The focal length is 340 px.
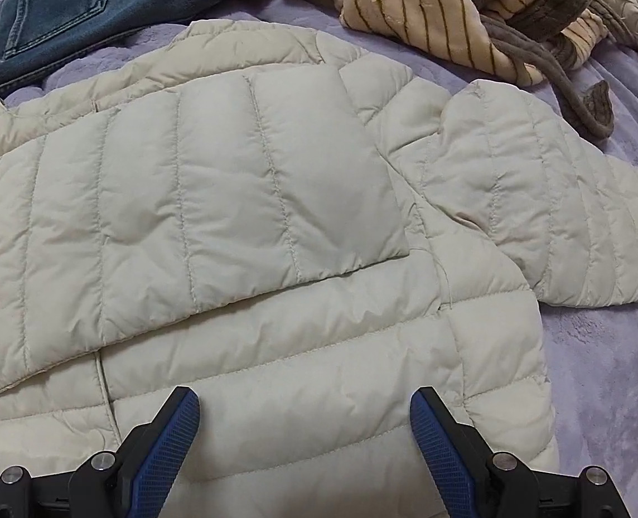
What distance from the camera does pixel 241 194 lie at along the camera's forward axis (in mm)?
141

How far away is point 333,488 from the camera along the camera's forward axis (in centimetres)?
10.4

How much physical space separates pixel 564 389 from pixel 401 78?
224 millimetres

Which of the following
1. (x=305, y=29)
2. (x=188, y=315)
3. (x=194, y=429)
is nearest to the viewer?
(x=194, y=429)

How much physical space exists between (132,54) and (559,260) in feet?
1.16

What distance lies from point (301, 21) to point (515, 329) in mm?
302

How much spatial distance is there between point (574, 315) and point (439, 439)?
0.510ft

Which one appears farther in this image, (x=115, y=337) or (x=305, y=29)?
(x=305, y=29)

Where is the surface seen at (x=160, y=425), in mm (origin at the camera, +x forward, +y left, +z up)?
(83, 46, -47)

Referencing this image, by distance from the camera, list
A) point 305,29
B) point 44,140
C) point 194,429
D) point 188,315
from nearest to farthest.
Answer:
point 194,429 → point 188,315 → point 44,140 → point 305,29

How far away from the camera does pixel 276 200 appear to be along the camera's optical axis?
0.14m

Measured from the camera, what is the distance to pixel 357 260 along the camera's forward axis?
141 millimetres

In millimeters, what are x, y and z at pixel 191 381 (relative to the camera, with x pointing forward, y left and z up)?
(119, 49, -46)

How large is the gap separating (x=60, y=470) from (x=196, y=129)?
6.70 inches

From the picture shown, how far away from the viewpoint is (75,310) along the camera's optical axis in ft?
0.38

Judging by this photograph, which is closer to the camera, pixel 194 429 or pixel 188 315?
pixel 194 429

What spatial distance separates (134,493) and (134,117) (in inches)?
6.85

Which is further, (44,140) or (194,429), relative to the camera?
(44,140)

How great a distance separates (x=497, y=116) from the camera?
186 mm

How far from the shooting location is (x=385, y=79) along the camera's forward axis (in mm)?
205

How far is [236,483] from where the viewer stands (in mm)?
103

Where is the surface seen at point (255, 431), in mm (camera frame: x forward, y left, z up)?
(112, 23, -62)

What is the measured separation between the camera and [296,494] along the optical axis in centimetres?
10.2
